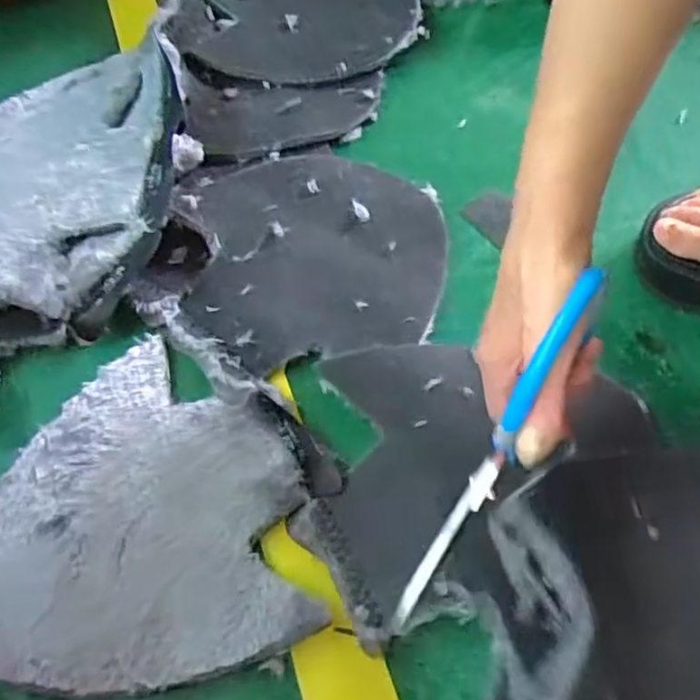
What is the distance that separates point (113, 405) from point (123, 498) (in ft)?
0.219

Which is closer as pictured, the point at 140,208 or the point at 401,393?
the point at 401,393

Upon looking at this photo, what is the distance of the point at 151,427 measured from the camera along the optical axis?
442 millimetres

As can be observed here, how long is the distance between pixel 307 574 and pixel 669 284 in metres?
0.314

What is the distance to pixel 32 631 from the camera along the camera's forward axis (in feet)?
1.267

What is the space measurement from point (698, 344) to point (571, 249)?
0.721 feet

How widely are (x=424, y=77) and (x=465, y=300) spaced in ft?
0.821

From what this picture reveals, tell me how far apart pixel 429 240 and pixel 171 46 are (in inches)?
10.46

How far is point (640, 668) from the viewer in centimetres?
31.8

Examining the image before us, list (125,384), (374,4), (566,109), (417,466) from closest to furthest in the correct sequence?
(566,109) → (417,466) → (125,384) → (374,4)

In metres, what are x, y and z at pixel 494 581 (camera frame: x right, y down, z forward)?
(0.076, 0.121, 0.359)

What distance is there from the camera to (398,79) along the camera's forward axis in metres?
0.604

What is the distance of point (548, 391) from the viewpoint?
0.305 m

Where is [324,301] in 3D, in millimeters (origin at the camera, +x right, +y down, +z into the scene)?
(-18, -35, 480)

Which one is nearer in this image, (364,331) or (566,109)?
(566,109)

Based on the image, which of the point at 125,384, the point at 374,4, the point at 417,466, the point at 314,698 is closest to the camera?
the point at 314,698

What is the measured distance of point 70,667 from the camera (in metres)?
0.376

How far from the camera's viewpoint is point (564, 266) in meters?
0.304

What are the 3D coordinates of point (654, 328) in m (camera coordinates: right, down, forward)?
(0.216, -0.016, 0.475)

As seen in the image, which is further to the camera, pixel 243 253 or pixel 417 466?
pixel 243 253

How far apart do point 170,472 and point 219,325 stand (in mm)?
107

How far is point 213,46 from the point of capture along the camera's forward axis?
591mm

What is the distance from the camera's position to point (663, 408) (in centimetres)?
44.1
